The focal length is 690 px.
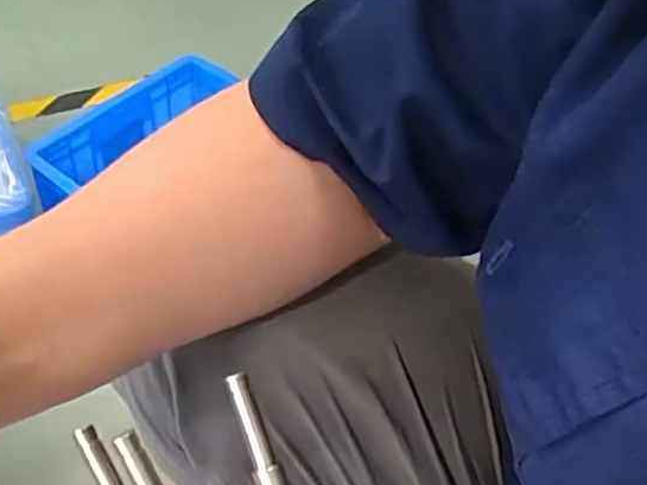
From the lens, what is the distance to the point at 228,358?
0.315 metres

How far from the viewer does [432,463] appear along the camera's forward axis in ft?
1.179

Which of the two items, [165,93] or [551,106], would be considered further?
[165,93]

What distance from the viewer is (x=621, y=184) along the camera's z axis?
19.7cm

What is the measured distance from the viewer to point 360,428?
1.133 feet

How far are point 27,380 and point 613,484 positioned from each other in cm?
18.7

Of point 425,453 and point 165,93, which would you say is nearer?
point 425,453

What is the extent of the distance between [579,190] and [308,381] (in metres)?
0.169

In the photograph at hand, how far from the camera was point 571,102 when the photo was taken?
0.202 m

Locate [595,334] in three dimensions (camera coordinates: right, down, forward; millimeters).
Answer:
(76, 27, 206)

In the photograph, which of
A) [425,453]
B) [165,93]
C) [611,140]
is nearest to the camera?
[611,140]

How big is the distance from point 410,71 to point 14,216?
0.634 metres

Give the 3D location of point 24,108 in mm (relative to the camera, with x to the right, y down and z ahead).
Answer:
(-457, -204, 1014)

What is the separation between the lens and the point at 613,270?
200mm

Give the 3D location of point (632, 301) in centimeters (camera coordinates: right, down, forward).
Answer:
(8.1, 1.6, 19.7)

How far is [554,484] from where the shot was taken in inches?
8.95

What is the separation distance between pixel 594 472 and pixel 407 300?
150 mm

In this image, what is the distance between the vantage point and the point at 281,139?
0.278 meters

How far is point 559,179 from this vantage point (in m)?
0.211

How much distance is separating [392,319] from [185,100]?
28.77 inches

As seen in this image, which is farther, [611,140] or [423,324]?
[423,324]

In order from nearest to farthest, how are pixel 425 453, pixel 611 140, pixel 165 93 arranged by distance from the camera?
pixel 611 140, pixel 425 453, pixel 165 93
